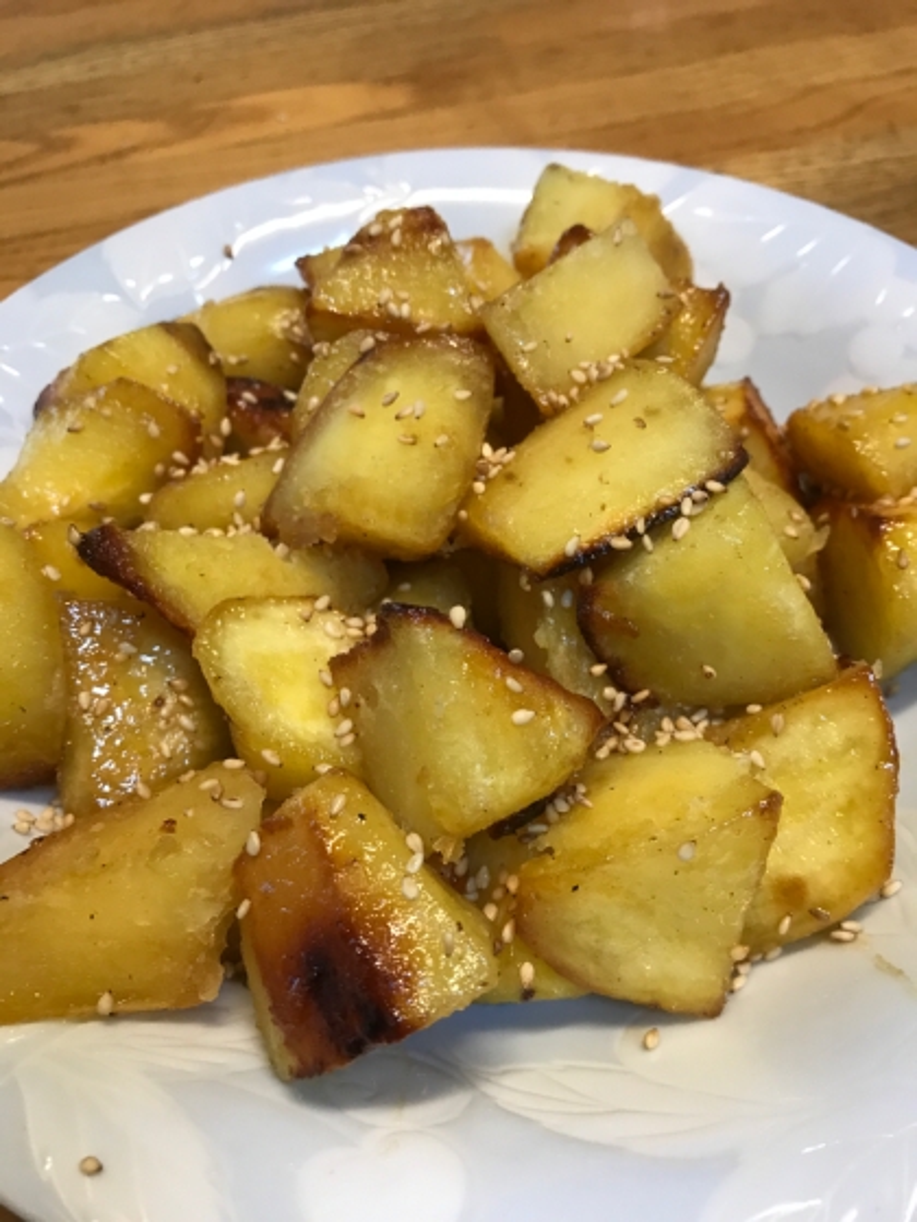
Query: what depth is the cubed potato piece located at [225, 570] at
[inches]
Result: 9.9 in
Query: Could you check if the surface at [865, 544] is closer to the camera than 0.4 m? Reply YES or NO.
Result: YES
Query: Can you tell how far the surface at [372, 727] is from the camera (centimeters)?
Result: 23.2 cm
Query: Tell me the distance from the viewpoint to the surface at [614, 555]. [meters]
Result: 0.244 m
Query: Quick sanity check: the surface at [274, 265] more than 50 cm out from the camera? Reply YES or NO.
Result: NO
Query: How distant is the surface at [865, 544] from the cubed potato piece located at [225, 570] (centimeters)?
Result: 10.5 cm
